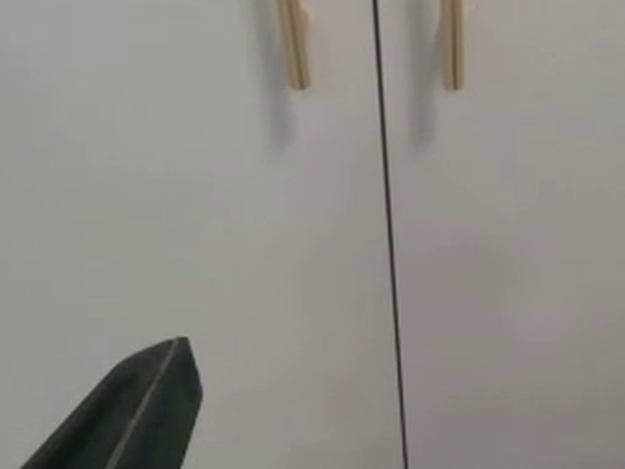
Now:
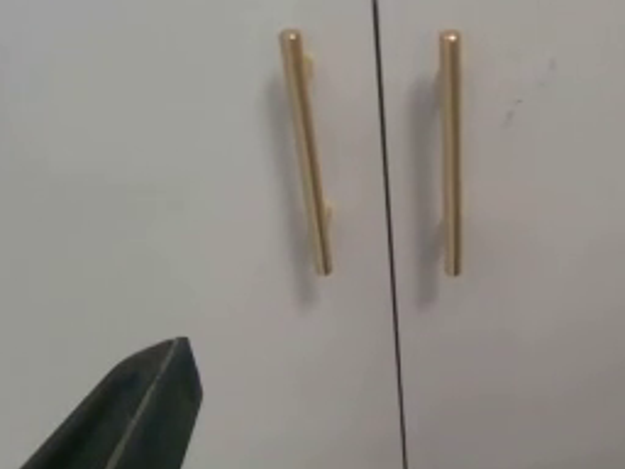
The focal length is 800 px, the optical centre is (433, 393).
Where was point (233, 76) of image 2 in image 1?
out of view
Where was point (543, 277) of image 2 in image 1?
[556, 101]
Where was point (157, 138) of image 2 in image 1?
out of view
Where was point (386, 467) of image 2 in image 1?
[376, 358]
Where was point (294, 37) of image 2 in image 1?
out of view
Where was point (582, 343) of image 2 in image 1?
[601, 192]
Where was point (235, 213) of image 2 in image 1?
[192, 13]
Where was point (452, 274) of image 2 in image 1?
[450, 91]
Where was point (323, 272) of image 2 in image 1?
[297, 87]
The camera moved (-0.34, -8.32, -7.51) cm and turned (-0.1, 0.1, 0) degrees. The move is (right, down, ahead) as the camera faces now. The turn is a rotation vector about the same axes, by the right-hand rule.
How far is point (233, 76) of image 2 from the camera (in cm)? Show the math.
Same point in image 1: out of view, so can't triangulate
Estimated depth ~ 40.8 cm
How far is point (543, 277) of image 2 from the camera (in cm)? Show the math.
Same point in image 1: (556, 101)
Lens distortion: small
Without the rotation = (556, 101) rotated by (0.1, -0.1, 0) degrees = (555, 99)
Shift in y = 99 - 277 = -178 px
Pixels from centre = 99 - 393 = -294 px
Depth = (focal length * move down - pixels from centre * move ahead) / shift = (800 * (-8.32) - (-294) * (-7.51)) / (-178) = (-6656 - 2207.94) / (-178) = -8863.94 / (-178) = 49.8 cm
